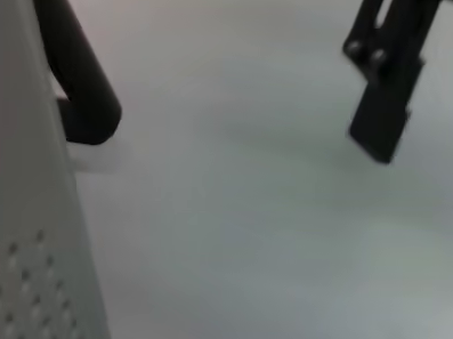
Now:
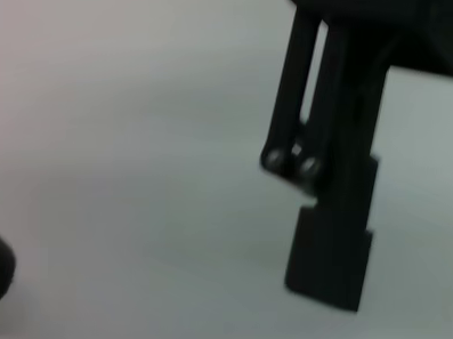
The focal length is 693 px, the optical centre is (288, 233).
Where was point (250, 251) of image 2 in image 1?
[299, 139]
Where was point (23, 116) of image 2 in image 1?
[115, 0]
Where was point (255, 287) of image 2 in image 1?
[300, 167]
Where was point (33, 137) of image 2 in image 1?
[124, 19]
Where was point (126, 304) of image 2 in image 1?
[195, 163]
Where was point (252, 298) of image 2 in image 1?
[297, 175]
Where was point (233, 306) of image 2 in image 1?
[281, 179]
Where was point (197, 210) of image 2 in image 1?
[259, 101]
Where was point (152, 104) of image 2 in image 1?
[227, 7]
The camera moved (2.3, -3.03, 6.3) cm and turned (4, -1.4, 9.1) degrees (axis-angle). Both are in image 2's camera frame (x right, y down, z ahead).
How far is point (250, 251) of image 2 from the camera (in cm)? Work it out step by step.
Match in image 1: (299, 139)
Lens distortion: small
Corrected for the turn = (299, 139) rotated by (-4, 1.4, -9.1) degrees = (305, 186)
Parallax in y = 186 - 251 = -65 px
Pixels from centre = 186 - 233 = -47 px
Depth = (focal length · move down - pixels from centre · move ahead) / parallax = (693 · (-3.03) - (-47) · 6.3) / (-65) = (-2099.79 - (-296.1)) / (-65) = -1803.69 / (-65) = 27.7 cm
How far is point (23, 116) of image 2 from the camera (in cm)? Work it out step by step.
Match in image 1: (115, 0)
Lens distortion: small
Corrected for the turn = (115, 0) rotated by (-4, 1.4, -9.1) degrees = (106, 82)
Parallax in x = 106 - 23 = 83 px
Pixels from centre = 106 - 288 = -182 px
Depth = (focal length · move right - pixels from centre · move ahead) / parallax = (693 · 2.3 - (-182) · 6.3) / 83 = (1593.9 - (-1146.6)) / 83 = 2740.5 / 83 = 33.0 cm
